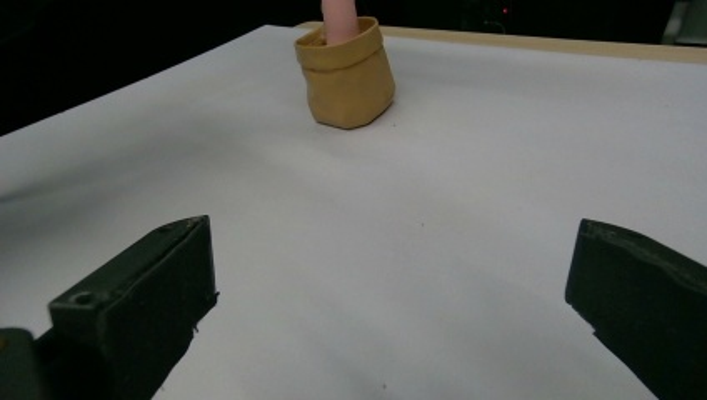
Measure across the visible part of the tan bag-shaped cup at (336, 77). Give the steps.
Actual span: about 7.4 cm
Endpoints: (307, 85), (388, 64)
Span in pixels = sqrt((388 - 307)^2 + (85 - 64)^2) = 84 px
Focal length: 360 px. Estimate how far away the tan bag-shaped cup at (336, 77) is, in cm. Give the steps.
Depth = focal length * actual span / span in pixels = 360 * 7.4 / 84 = 31.7 cm
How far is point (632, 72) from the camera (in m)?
0.316
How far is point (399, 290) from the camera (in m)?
0.194
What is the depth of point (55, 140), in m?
0.436
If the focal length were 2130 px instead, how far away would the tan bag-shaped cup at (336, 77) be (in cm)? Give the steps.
Depth = focal length * actual span / span in pixels = 2130 * 7.4 / 84 = 187.6 cm
